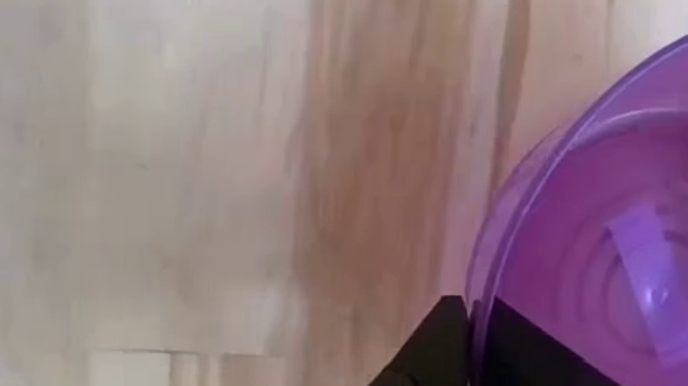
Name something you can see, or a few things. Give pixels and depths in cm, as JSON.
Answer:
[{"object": "small round purple plastic bowl", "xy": [678, 256], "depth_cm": 11.7}]

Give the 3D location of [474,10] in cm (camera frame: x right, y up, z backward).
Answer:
(3.0, 4.1, -12.1)

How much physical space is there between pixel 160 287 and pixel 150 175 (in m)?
0.025

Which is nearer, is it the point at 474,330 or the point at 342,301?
the point at 474,330

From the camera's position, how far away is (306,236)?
12.6cm

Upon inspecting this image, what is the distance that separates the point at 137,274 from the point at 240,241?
24 millimetres

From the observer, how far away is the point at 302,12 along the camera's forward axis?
4.75 inches

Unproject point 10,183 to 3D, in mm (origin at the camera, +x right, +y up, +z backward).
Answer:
(-70, 2, -124)

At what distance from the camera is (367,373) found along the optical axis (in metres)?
0.130

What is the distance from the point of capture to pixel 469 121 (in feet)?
0.406

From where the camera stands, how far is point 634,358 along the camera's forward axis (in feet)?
0.391

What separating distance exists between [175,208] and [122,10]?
4.2 cm

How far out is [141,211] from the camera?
12.5cm

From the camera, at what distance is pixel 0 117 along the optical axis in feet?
0.400

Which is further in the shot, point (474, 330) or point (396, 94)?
point (396, 94)

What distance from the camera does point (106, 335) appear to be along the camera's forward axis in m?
0.127
